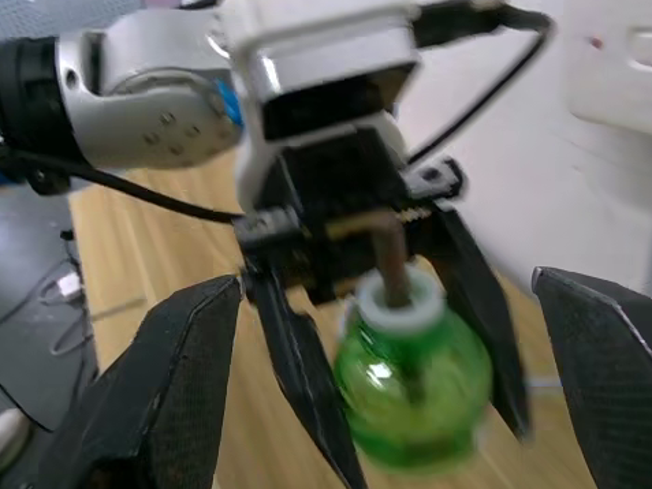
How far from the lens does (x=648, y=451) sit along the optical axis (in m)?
0.068

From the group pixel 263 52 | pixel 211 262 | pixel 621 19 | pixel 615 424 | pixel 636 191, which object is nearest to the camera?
pixel 615 424

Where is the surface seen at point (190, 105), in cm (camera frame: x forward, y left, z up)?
(21.7, 5.5, 5.6)

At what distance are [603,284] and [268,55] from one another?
88 millimetres

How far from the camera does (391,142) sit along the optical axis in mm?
175

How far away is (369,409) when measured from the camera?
0.143 meters

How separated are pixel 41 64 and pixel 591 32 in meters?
0.215

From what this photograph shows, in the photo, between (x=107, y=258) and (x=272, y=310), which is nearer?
(x=272, y=310)

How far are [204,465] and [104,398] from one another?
0.068 feet

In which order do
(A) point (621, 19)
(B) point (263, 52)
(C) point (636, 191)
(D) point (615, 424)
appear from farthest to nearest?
(C) point (636, 191)
(A) point (621, 19)
(B) point (263, 52)
(D) point (615, 424)

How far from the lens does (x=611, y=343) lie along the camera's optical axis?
77 millimetres

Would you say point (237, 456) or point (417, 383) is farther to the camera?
point (237, 456)

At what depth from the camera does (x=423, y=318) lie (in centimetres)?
14.3

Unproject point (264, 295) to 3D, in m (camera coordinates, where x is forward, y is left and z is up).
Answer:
(0.174, 0.020, -0.016)

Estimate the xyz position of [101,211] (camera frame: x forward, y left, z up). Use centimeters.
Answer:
(60.1, 25.1, 3.8)

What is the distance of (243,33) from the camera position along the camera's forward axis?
124 millimetres

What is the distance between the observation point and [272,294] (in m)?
0.173

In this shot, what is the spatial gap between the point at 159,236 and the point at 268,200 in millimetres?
389

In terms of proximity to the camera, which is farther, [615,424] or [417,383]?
[417,383]

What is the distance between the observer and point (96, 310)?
18.86 inches

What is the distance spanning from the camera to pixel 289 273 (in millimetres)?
178

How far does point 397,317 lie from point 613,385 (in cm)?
7.1

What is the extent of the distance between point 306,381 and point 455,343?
43mm
